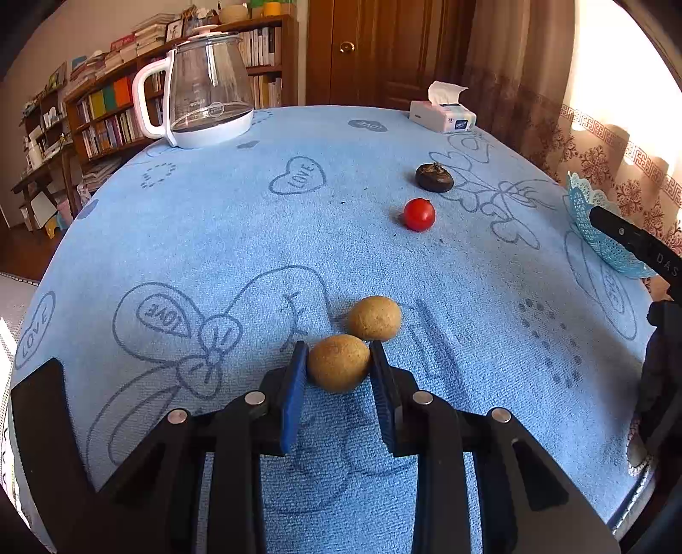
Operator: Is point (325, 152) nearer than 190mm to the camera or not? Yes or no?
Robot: No.
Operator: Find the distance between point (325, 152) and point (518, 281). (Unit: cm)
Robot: The distance is about 26.0cm.
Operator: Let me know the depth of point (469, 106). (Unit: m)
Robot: Roughly 0.883m.
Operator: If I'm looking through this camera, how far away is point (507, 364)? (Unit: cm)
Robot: About 12.9cm.
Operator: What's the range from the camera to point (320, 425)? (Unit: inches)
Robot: I'd estimate 4.2in.
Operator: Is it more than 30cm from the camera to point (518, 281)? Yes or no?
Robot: No.
